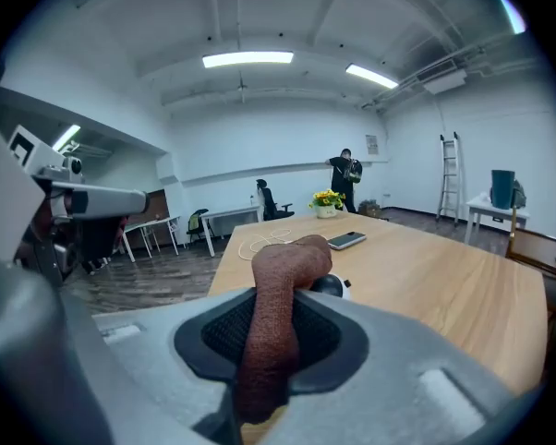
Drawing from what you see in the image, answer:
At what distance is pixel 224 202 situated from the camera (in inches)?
114.84

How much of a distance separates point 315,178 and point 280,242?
2.960m

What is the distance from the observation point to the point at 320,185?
3233mm

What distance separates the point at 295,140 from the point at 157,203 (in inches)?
135.46

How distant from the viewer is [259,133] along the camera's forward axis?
8.718ft

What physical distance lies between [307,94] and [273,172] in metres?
2.005

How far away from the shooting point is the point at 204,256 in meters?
2.274

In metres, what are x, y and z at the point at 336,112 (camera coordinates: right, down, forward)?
(1.502, -2.773, 2.813)

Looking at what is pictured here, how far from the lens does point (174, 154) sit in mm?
2360

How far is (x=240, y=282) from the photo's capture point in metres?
0.338

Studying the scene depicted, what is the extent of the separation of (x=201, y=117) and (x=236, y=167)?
1.408m

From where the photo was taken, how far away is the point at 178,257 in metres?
2.272

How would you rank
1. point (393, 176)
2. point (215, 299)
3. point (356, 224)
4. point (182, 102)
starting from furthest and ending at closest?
point (393, 176), point (182, 102), point (356, 224), point (215, 299)

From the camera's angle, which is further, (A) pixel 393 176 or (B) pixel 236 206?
(A) pixel 393 176

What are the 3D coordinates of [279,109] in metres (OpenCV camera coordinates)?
(0.045, -2.527, 2.592)

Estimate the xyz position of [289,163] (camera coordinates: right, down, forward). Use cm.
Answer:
(26.0, -129.4, 292.8)

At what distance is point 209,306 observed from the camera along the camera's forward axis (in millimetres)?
74

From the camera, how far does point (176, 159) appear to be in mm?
2441

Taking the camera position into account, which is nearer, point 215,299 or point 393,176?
point 215,299

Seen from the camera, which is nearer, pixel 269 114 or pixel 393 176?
pixel 269 114

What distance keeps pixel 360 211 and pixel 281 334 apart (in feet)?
13.142

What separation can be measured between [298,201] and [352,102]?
3.038m

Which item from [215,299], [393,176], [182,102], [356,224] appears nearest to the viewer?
[215,299]
